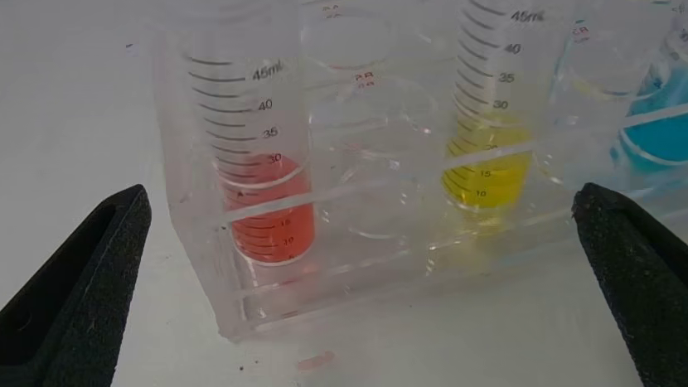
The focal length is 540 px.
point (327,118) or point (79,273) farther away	point (327,118)
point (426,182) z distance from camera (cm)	23.7
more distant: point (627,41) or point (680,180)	point (627,41)
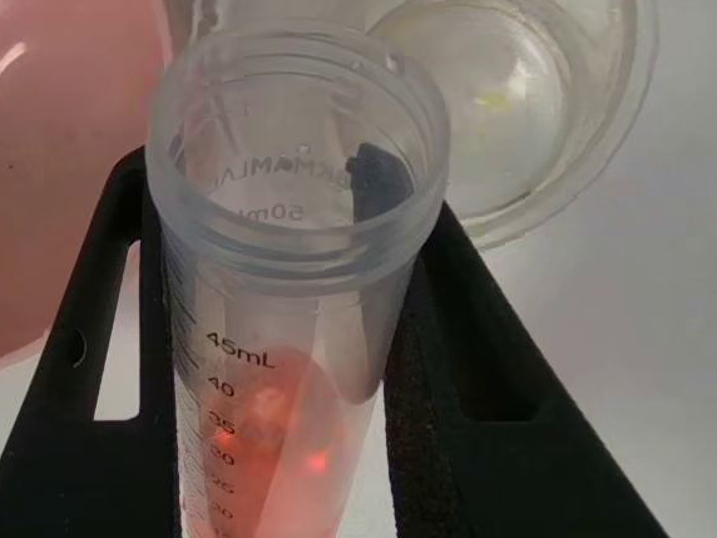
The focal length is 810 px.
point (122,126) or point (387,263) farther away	point (122,126)
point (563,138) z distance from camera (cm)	24.7
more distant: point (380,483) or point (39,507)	point (380,483)
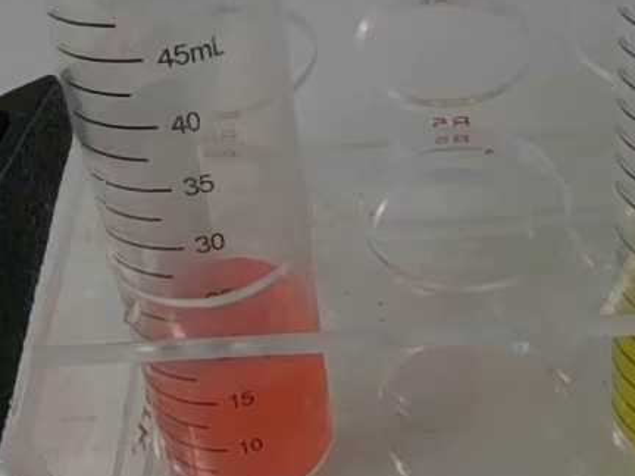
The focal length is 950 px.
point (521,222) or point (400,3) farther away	point (400,3)
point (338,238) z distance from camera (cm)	22.3
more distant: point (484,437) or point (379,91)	point (379,91)
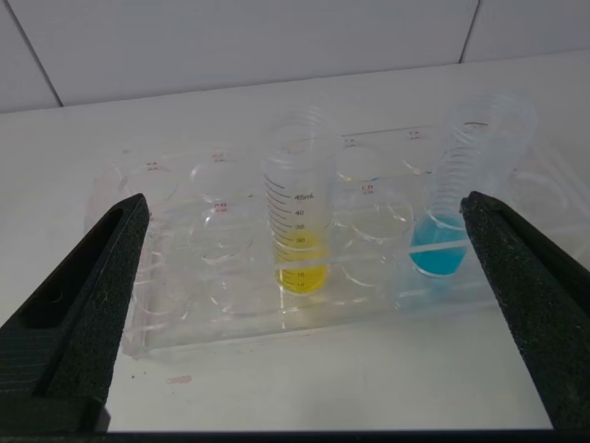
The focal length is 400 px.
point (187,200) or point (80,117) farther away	point (80,117)
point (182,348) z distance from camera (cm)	22.5
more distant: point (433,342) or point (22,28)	point (22,28)
